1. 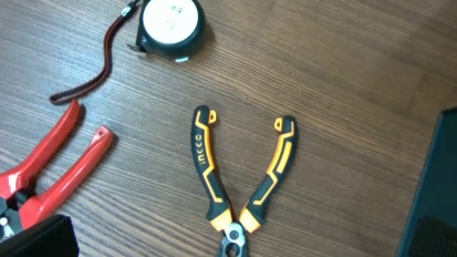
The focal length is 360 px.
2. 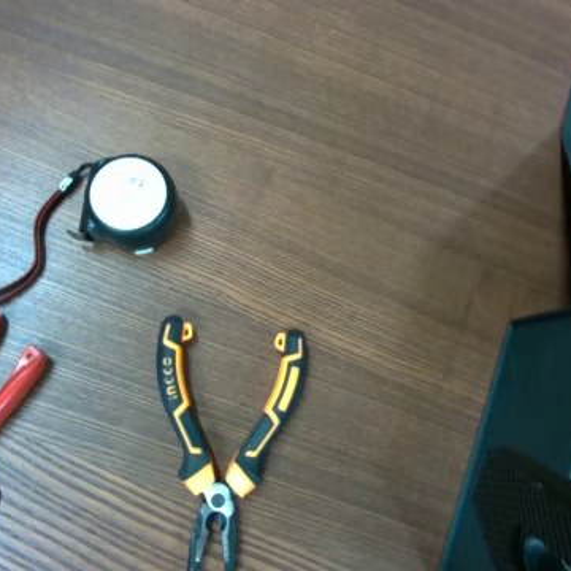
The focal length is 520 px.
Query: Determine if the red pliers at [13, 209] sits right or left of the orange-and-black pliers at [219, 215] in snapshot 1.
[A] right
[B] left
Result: B
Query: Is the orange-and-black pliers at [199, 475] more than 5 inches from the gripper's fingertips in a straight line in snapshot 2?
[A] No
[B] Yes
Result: B
